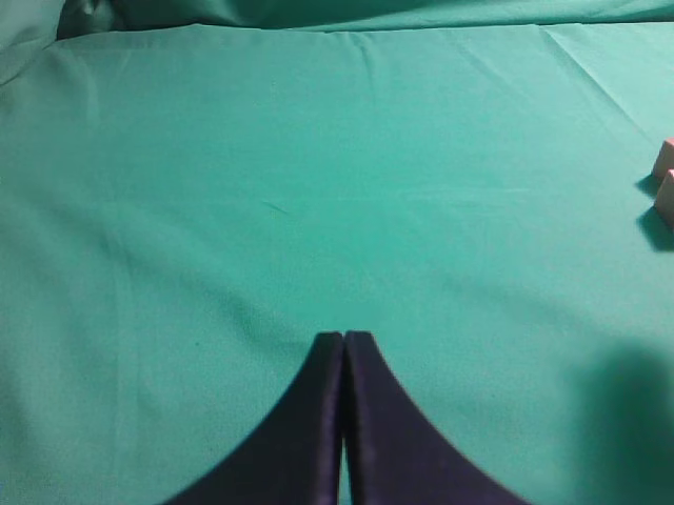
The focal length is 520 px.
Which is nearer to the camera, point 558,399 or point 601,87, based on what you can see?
point 558,399

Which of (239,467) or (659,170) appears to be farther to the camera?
(659,170)

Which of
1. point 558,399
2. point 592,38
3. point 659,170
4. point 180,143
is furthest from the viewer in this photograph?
point 592,38

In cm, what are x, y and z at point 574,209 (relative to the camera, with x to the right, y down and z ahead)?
(16.5, -1.8, 36.2)

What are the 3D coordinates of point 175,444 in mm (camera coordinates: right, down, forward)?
(-77, 100, 249)

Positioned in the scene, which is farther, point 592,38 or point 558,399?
point 592,38

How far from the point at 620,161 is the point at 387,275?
0.22 metres

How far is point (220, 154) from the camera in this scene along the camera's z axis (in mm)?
435

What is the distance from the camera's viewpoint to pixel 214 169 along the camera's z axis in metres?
0.42

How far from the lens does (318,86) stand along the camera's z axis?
20.29 inches

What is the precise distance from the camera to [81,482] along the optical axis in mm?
238

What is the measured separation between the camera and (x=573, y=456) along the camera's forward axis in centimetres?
23.2

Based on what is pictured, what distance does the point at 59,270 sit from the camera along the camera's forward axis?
1.105 ft

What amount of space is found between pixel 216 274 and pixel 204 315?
3.3 centimetres

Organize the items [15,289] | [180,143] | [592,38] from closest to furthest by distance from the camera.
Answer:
[15,289] < [180,143] < [592,38]

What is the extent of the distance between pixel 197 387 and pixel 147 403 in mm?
25

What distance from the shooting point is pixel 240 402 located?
0.26 metres

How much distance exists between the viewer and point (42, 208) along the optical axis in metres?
0.39

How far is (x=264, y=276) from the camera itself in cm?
32.4

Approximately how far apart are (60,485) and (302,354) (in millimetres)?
123

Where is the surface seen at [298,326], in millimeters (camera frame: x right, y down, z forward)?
(-22, 52, 293)

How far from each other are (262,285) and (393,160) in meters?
0.16

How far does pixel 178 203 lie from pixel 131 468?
0.20 metres
